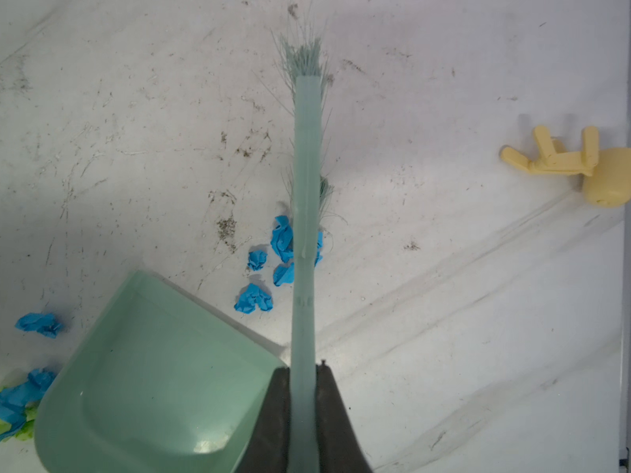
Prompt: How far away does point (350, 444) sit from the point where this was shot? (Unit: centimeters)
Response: about 6.4 cm

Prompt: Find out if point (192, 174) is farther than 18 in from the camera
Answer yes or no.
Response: no

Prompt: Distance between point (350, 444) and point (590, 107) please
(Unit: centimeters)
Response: about 32.0 cm

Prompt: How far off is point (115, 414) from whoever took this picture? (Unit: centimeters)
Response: about 20.4 cm

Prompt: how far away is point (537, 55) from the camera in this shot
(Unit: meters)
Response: about 0.228 m

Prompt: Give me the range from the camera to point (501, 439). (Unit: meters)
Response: about 0.261 m

